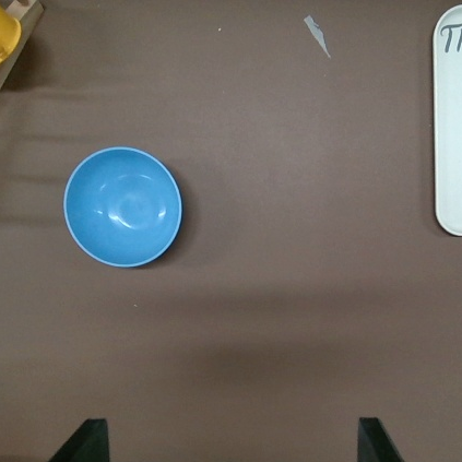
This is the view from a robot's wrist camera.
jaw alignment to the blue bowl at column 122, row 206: 15.9 centimetres left, then 10.4 centimetres up
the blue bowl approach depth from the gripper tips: 36.0 centimetres
